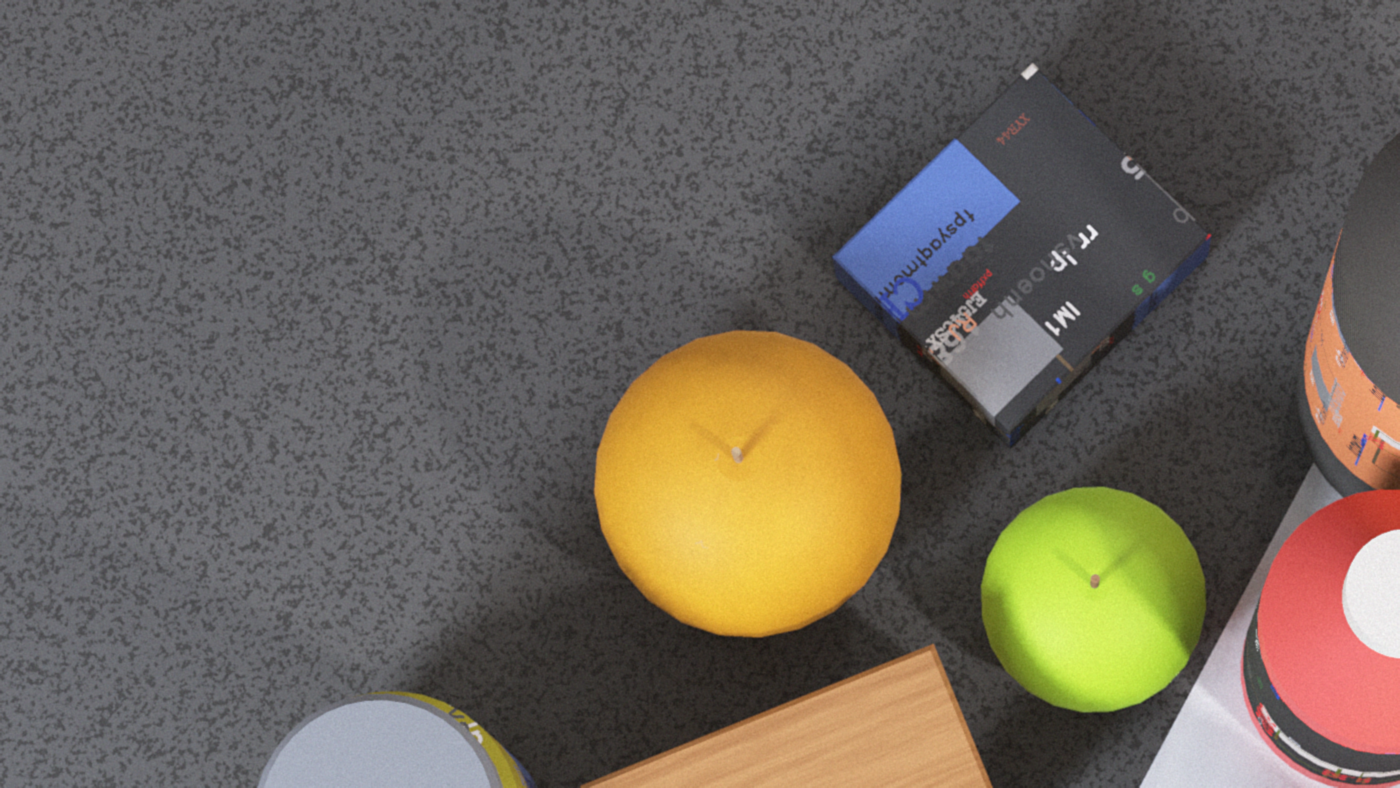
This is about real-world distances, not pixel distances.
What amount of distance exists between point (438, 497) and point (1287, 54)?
275 millimetres

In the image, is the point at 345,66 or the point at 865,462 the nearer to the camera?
the point at 865,462

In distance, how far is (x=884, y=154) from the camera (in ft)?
4.032

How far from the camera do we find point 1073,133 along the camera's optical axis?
1.196 metres

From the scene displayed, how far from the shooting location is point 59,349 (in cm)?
123.7

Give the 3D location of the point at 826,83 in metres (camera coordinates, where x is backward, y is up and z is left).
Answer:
(-1.234, 0.090, -0.037)

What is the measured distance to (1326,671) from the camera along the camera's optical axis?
1067 mm

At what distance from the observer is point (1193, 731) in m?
1.190

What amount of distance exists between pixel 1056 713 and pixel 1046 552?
2.58 inches

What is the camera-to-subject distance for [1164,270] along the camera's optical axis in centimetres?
118.6

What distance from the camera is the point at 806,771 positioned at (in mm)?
1128

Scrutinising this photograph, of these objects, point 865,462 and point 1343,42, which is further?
point 1343,42

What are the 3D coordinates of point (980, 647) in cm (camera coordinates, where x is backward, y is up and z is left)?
(-120.0, -7.1, -7.9)

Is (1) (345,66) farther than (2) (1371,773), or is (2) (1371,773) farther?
(1) (345,66)

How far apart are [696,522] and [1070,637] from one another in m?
0.105

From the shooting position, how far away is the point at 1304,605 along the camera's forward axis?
106.9 cm

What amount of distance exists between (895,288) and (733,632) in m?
0.108

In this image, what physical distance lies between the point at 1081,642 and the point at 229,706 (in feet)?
0.811

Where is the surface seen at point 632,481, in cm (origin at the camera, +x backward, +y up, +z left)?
(-114.7, -2.4, 1.8)

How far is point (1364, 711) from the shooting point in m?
1.068

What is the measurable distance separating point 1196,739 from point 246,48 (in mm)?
341
